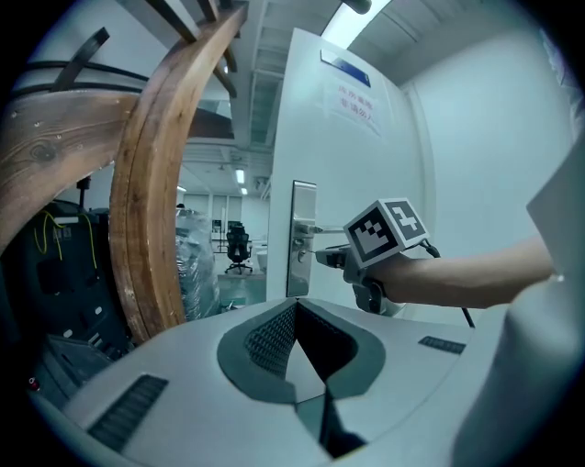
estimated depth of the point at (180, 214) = 68.1 centimeters.
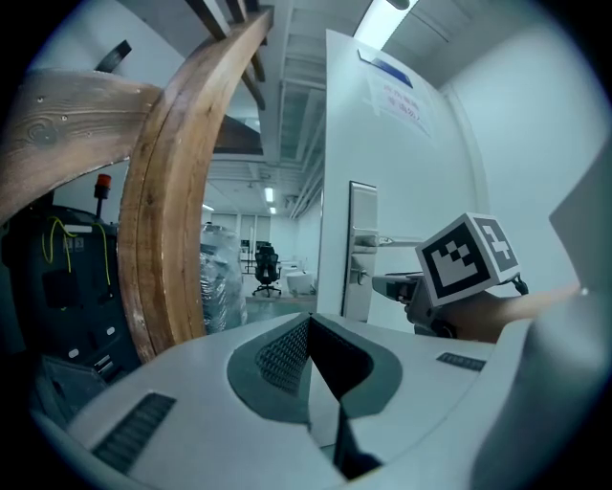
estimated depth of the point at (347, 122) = 28.1 centimeters.
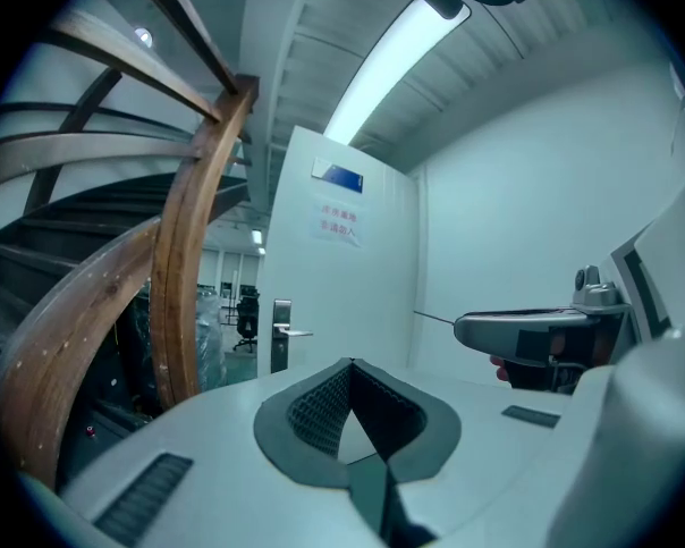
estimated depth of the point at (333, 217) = 78.1 centimeters.
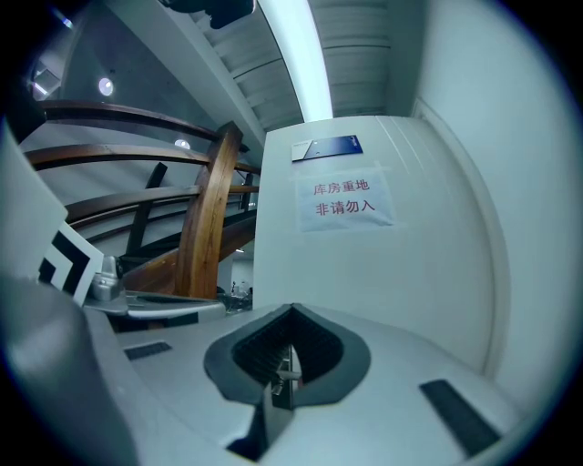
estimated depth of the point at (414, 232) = 32.8 centimeters.
